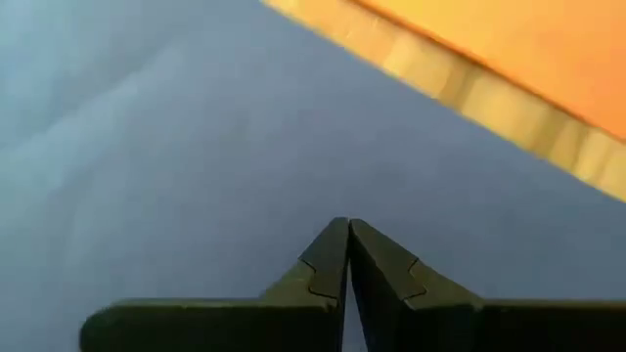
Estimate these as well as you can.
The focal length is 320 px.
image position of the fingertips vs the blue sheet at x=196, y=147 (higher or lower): lower
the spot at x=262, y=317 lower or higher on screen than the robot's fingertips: lower
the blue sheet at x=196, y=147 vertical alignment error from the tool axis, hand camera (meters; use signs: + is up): 0.027
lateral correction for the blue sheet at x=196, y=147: left
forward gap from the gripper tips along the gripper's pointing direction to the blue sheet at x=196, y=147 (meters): 0.018
